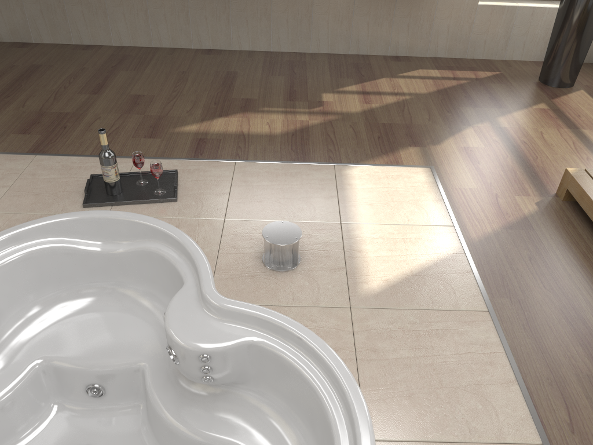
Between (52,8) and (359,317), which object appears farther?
(52,8)

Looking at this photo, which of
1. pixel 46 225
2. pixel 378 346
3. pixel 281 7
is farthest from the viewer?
pixel 281 7

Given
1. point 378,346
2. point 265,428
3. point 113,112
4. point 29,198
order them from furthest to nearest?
point 113,112
point 29,198
point 265,428
point 378,346

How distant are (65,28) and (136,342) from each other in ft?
9.25

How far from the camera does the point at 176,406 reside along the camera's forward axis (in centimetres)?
191

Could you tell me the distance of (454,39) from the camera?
3913 mm

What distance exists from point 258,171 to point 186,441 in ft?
4.14

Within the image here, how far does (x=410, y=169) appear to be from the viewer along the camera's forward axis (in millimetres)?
2598

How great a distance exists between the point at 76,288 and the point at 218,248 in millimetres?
731

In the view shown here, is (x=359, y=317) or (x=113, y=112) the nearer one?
(x=359, y=317)

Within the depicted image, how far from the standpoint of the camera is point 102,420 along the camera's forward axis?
6.97 ft

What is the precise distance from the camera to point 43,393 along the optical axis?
6.89ft

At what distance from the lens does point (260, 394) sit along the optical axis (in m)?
1.88

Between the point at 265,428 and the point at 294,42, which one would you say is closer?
the point at 265,428

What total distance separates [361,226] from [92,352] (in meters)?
1.23

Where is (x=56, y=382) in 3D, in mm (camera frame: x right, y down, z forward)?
(-989, 659, 2115)

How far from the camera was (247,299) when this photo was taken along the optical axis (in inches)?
71.9

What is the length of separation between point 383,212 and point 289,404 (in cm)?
93

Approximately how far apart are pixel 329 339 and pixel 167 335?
0.57 metres

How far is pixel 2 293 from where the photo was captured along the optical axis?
205 cm

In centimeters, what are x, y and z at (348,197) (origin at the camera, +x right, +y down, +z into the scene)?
(24, -11, 237)

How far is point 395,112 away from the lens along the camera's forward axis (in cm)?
315

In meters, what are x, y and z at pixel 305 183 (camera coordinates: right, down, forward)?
(0.04, -0.18, 2.45)
